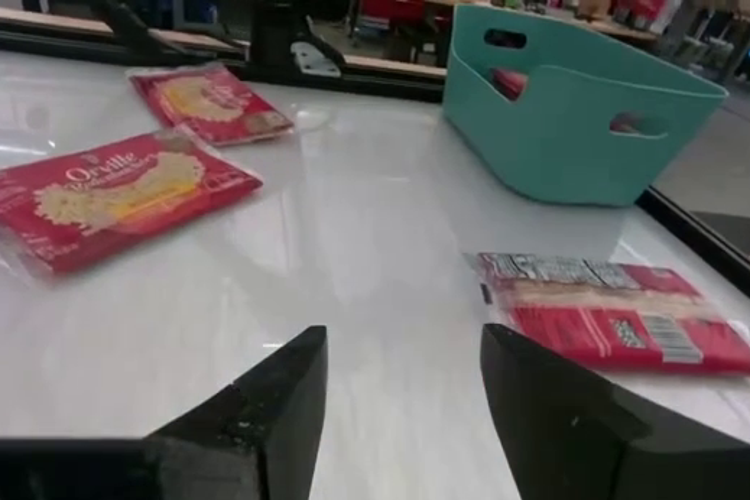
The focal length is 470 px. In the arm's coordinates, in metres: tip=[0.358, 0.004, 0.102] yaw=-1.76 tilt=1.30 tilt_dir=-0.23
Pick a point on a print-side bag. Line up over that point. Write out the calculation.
Print-side bag: pixel (617, 315)
Where the gripper would land: below the picture
Gap right in the picture ~ 0.168 m
Gap up in the picture ~ 0.139 m
Picture right, in the arm's axes = (cos(yaw), sin(yaw)) = (cos(-1.76), sin(-1.76)) = (-0.188, -0.982)
Picture up, in the arm's axes = (-sin(yaw), cos(yaw)) = (0.982, -0.188)
Move = gap right * picture right + gap up * picture up = 0.168 * (-0.188, -0.982) + 0.139 * (0.982, -0.188) = (0.105, -0.191) m
Target = tip + move = (0.358, 0.004) + (0.105, -0.191) = (0.463, -0.187) m
Distance to move = sqrt(0.105**2 + (-0.191)**2) = 0.218 m
Lined up already (within 0.02 m)? 0.218 >= 0.02, so no
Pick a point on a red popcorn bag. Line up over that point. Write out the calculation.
Red popcorn bag: pixel (77, 204)
Where the gripper would land: below the picture
Gap right in the picture ~ -0.173 m
Gap up in the picture ~ 0.174 m
Picture right, in the arm's axes = (cos(yaw), sin(yaw)) = (cos(-1.76), sin(-1.76)) = (-0.188, -0.982)
Picture up, in the arm's axes = (-sin(yaw), cos(yaw)) = (0.982, -0.188)
Move = gap right * picture right + gap up * picture up = -0.173 * (-0.188, -0.982) + 0.174 * (0.982, -0.188) = (0.203, 0.137) m
Target = tip + move = (0.358, 0.004) + (0.203, 0.137) = (0.561, 0.141) m
Distance to move = sqrt(0.203**2 + 0.137**2) = 0.245 m
Lined up already (within 0.02 m)? 0.245 >= 0.02, so no
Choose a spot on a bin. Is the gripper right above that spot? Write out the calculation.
Bin: pixel (544, 139)
Where the gripper would land: below the picture
Gap right in the picture ~ 0.153 m
Gap up in the picture ~ 0.299 m
Picture right, in the arm's axes = (cos(yaw), sin(yaw)) = (cos(-1.76), sin(-1.76)) = (-0.188, -0.982)
Picture up, in the arm's axes = (-sin(yaw), cos(yaw)) = (0.982, -0.188)
Move = gap right * picture right + gap up * picture up = 0.153 * (-0.188, -0.982) + 0.299 * (0.982, -0.188) = (0.265, -0.206) m
Target = tip + move = (0.358, 0.004) + (0.265, -0.206) = (0.623, -0.202) m
Distance to move = sqrt(0.265**2 + (-0.206)**2) = 0.336 m
Lined up (within 0.02 m)? 0.336 >= 0.02, so no
